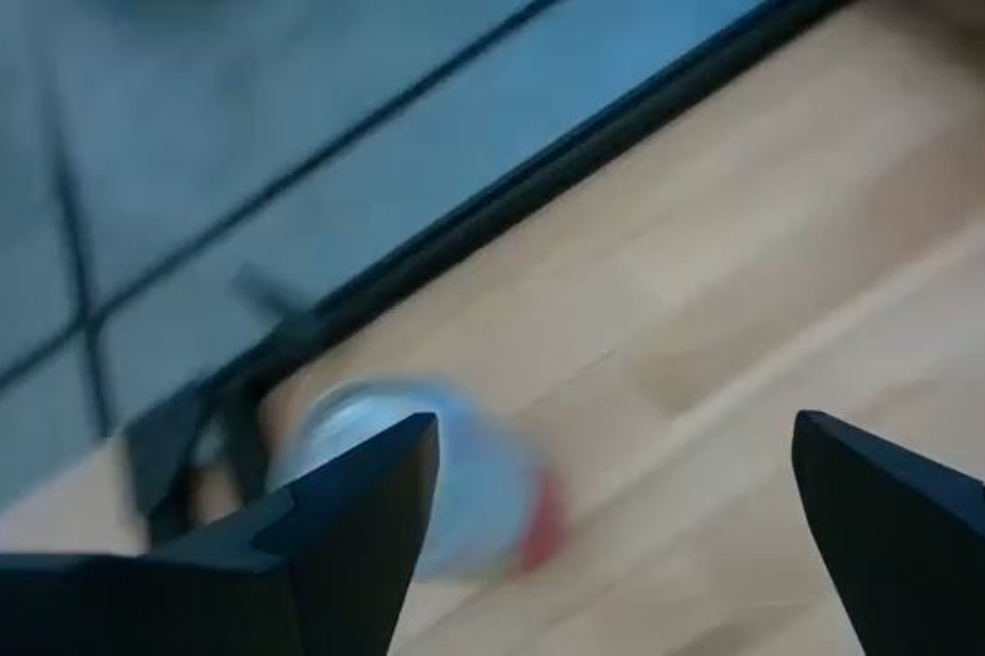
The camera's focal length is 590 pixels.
(1) how should u move the fingers to reach the silver-lidded can (side, height, depth)
Solution: 27 mm to the left, 61 mm down and 53 mm forward in the gripper frame.
